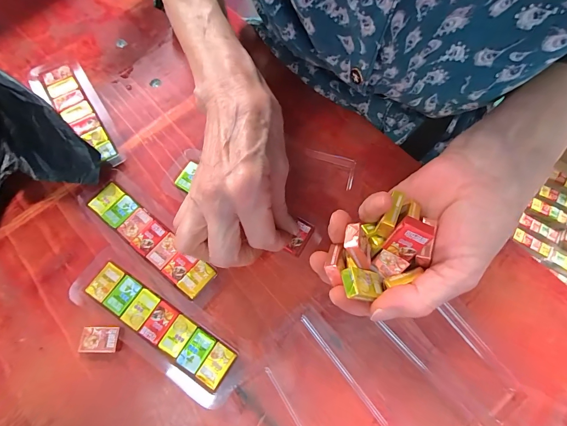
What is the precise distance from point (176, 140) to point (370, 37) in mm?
179

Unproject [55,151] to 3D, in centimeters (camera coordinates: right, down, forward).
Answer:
(-18.0, -4.9, 24.0)

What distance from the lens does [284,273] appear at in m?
0.23

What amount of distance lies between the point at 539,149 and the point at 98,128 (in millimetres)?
327

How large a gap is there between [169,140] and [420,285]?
0.23 m

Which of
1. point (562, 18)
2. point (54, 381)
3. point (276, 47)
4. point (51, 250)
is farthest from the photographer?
point (276, 47)

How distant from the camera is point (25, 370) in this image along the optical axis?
211mm

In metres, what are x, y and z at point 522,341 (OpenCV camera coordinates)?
(0.173, 0.093, 0.221)

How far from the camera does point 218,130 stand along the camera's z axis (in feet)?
0.65

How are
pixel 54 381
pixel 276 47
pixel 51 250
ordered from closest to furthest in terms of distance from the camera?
pixel 54 381, pixel 51 250, pixel 276 47

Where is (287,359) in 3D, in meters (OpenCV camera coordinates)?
(0.003, 0.104, 0.217)

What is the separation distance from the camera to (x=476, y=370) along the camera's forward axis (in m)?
0.21

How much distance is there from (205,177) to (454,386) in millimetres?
221

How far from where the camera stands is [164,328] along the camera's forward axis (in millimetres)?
216

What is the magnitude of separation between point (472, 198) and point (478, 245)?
1.02 inches

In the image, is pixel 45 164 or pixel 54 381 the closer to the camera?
pixel 54 381

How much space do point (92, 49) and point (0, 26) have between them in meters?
0.11

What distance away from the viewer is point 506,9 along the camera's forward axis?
0.18 meters

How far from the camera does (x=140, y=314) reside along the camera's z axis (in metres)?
0.22

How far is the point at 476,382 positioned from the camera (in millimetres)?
212

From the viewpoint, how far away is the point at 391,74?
209 mm

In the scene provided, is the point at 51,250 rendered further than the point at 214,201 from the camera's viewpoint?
Yes

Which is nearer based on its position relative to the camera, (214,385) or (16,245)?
(214,385)
